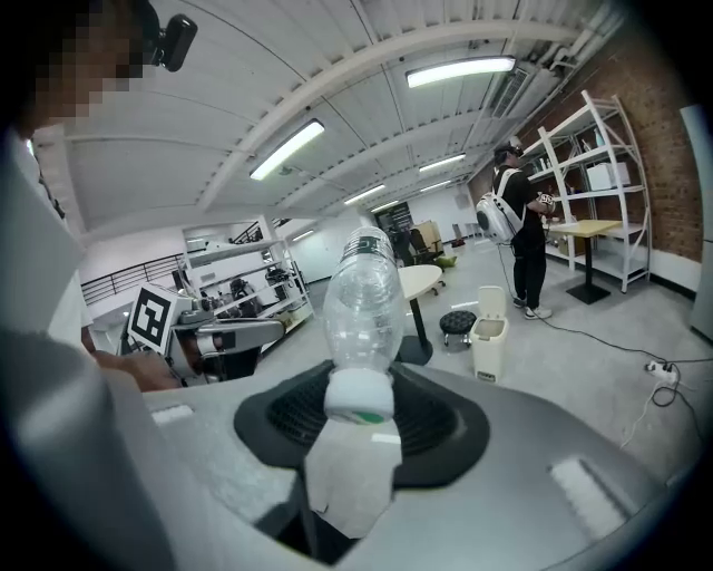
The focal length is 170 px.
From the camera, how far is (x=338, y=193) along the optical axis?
14.264 ft

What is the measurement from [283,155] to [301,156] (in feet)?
2.701

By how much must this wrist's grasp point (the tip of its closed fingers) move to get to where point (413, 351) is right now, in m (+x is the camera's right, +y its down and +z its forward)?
(0.478, 0.581, 1.369)

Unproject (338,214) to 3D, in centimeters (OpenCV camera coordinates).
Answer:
(-82.5, -227.7, 531.2)

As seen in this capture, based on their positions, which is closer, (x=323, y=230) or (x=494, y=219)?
(x=494, y=219)

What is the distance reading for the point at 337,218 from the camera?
5.370 metres

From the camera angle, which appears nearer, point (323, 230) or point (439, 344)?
point (439, 344)

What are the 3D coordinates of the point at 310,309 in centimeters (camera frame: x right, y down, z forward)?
(-109.9, 53.6, 340.2)

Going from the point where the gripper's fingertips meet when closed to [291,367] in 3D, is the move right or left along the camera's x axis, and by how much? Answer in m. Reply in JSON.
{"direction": "left", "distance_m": 0.883}

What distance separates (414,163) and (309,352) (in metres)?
4.879

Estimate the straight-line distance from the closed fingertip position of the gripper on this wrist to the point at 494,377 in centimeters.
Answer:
124.0

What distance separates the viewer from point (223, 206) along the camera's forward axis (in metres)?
2.404

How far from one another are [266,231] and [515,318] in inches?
171.59

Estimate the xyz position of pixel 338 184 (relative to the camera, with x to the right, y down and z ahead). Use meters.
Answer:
(-0.608, -2.405, 3.739)

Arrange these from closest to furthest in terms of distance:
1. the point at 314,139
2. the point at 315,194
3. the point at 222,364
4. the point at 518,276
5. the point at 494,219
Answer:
the point at 222,364 → the point at 494,219 → the point at 518,276 → the point at 314,139 → the point at 315,194

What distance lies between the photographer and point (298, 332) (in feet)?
9.581

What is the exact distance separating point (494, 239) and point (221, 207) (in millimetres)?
3964

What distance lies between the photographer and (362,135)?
7.124 feet

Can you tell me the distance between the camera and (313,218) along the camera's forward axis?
4.877 m

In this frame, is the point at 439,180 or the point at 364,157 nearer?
the point at 364,157

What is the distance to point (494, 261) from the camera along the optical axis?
2924 millimetres

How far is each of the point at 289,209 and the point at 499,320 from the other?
4674 millimetres

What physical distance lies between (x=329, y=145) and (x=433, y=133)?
5.844ft

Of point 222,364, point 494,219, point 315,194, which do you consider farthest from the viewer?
point 315,194

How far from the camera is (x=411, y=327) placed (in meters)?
1.962

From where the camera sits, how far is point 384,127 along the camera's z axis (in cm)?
209.1

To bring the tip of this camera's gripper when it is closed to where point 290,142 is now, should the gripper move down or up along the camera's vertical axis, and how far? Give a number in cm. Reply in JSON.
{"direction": "up", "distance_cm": 155.6}
